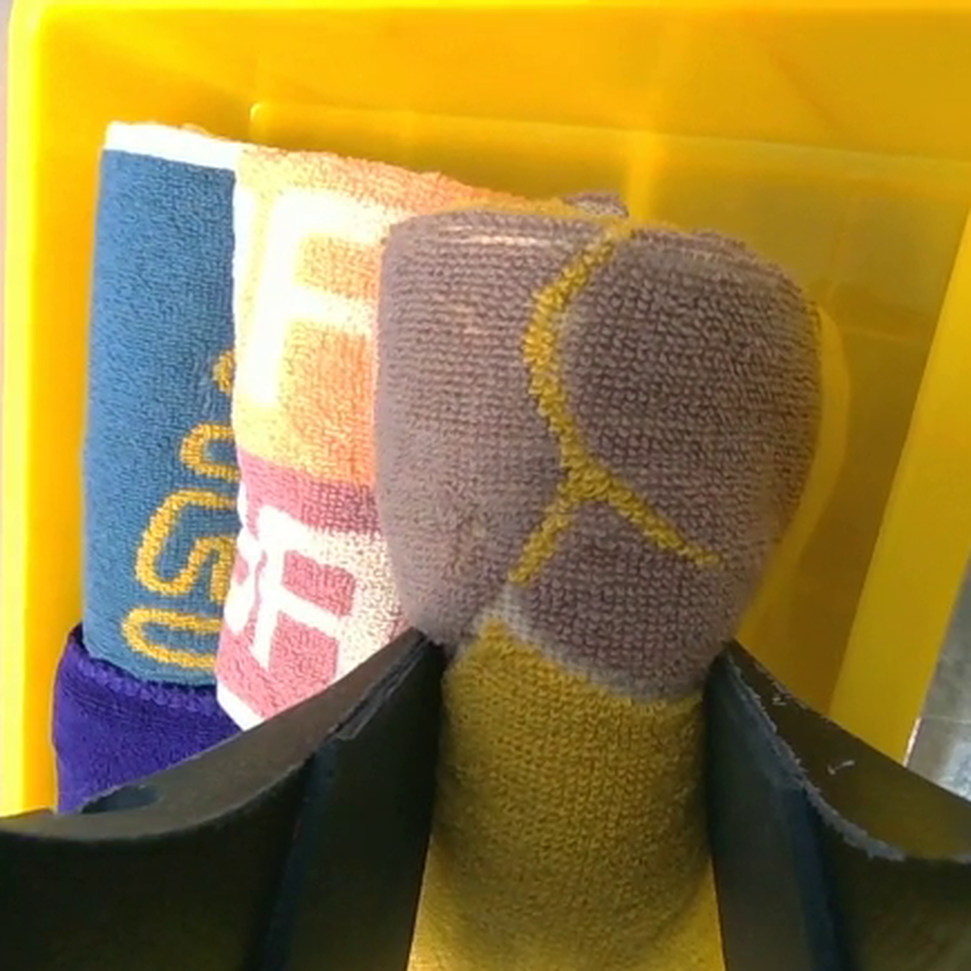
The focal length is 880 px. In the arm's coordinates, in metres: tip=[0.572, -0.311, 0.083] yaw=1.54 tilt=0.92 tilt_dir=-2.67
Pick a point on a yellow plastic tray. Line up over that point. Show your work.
Yellow plastic tray: pixel (898, 146)
Where the gripper would land: (719, 599)
Gap right in the picture ≈ 0.038 m
Gap up in the picture ≈ 0.089 m
Picture right, in the arm's axes = (cos(yaw), sin(yaw)) = (cos(1.54), sin(1.54)) = (0.031, 1.000)
Picture up, in the arm's axes = (-sin(yaw), cos(yaw)) = (-1.000, 0.031)
Move = gap right × picture right + gap up × picture up = 0.038 × (0.031, 1.000) + 0.089 × (-1.000, 0.031) = (-0.088, 0.041) m
Target = tip + move = (0.572, -0.311) + (-0.088, 0.041) = (0.484, -0.270) m
Length of the move = √((-0.088)² + 0.041²) = 0.097 m
Lined up to begin with (within 0.02 m)? 0.097 ≥ 0.02, so no
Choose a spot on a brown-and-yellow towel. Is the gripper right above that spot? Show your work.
Brown-and-yellow towel: pixel (596, 401)
Where the gripper would land: (719, 599)
Gap right in the picture ≈ 0.027 m (as if seen from straight overhead; perspective puts the point's pixel left of the landing spot)
Gap up in the picture ≈ 0.039 m
Picture right, in the arm's axes = (cos(yaw), sin(yaw)) = (cos(1.54), sin(1.54)) = (0.031, 1.000)
Picture up, in the arm's axes = (-sin(yaw), cos(yaw)) = (-1.000, 0.031)
Move = gap right × picture right + gap up × picture up = 0.027 × (0.031, 1.000) + 0.039 × (-1.000, 0.031) = (-0.038, 0.028) m
Target = tip + move = (0.572, -0.311) + (-0.038, 0.028) = (0.534, -0.283) m
Length of the move = √((-0.038)² + 0.028²) = 0.047 m
Lined up (within 0.02 m)? 0.047 ≥ 0.02, so no
